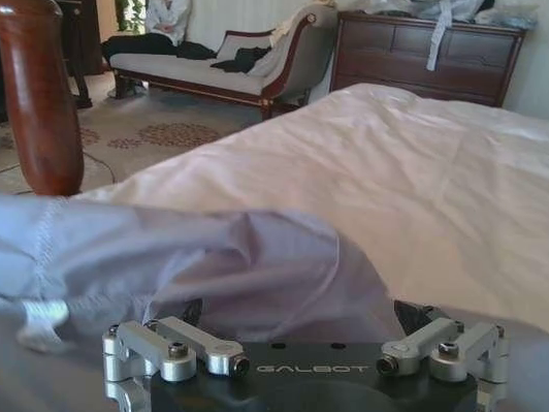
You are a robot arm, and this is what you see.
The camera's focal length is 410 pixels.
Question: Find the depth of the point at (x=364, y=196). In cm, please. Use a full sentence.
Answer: The estimated depth of the point at (x=364, y=196) from the camera is 56.5 cm.

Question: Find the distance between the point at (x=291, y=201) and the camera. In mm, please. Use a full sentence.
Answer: The camera is separated from the point at (x=291, y=201) by 523 mm.

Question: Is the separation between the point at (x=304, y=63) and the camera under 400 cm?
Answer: yes

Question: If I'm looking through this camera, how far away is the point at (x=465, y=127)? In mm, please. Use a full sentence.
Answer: The distance between the lens and the point at (x=465, y=127) is 1033 mm.

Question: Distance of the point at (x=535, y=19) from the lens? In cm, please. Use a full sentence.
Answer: The z-distance from the camera to the point at (x=535, y=19) is 235.7 cm.

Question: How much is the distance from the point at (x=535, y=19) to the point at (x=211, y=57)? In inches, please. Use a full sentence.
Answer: The point at (x=535, y=19) and the point at (x=211, y=57) sit about 101.8 in from each other.

